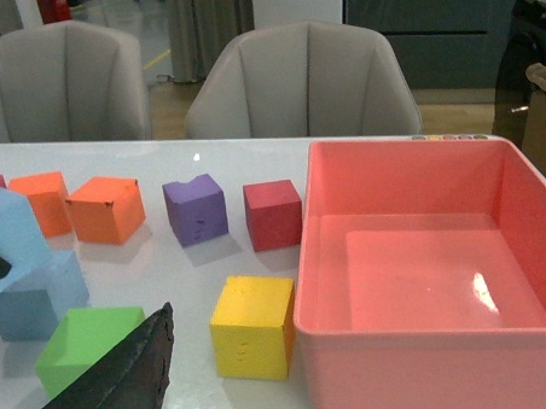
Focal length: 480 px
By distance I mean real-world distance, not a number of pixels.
Q1. how far the spot at pixel 411,397 from the spot at pixel 367,321
A1. 12.1 centimeters

Q2. Which is the closer of the two, the spot at pixel 367,321 or the spot at pixel 411,397?
A2. the spot at pixel 411,397

Q3. Give me the range from the camera to the spot at pixel 523,273.
A3. 49.8 centimeters

Q4. Which would the camera see as farther away: the spot at pixel 190,387 or the spot at pixel 346,52?
A4. the spot at pixel 346,52

Q5. Calculate the distance from the spot at pixel 540,217 to the spot at pixel 283,228.
A5. 27.6 centimeters

Q6. I want to know how far the spot at pixel 283,228 is from the camera.
A6. 56.2 centimeters

